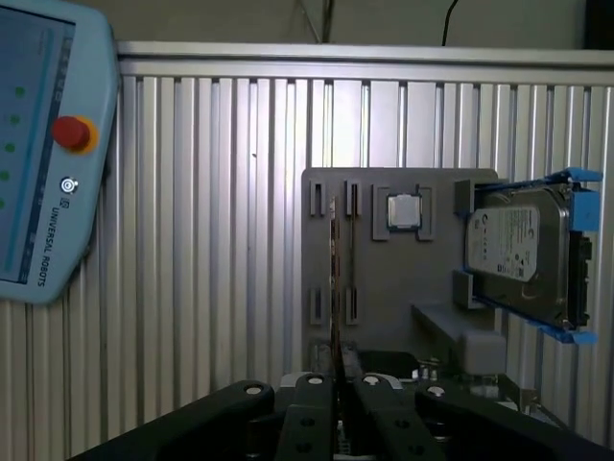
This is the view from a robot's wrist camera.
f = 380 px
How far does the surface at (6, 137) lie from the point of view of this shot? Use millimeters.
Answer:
The camera is 365 mm from the surface at (6, 137).
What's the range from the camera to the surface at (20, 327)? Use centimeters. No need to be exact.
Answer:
40 cm from the camera.
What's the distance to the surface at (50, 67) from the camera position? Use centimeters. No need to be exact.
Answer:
It's roughly 36 cm from the lens.
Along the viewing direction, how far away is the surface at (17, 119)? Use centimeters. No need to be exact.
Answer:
Estimated at 36 cm.
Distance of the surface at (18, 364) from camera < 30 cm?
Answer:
no
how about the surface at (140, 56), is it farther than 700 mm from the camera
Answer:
no
